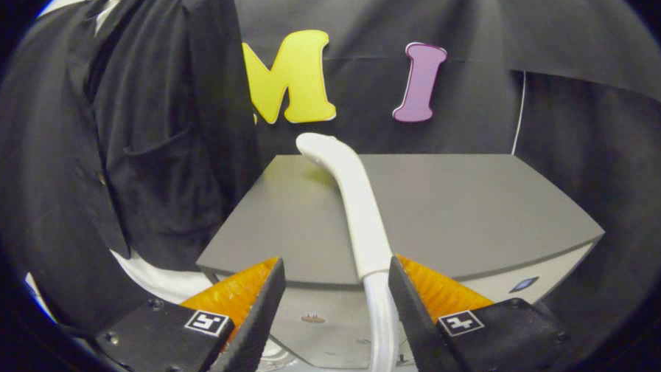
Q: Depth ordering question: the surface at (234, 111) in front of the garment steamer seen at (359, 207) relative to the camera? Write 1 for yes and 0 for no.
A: 0
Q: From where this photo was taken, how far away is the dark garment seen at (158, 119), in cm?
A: 23.0 cm
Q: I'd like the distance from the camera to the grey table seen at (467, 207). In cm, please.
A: 26.4 cm
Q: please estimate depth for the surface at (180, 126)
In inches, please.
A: 9.8 in
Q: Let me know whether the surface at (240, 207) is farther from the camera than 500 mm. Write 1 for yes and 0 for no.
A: 0
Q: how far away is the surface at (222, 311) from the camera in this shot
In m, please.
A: 0.080 m
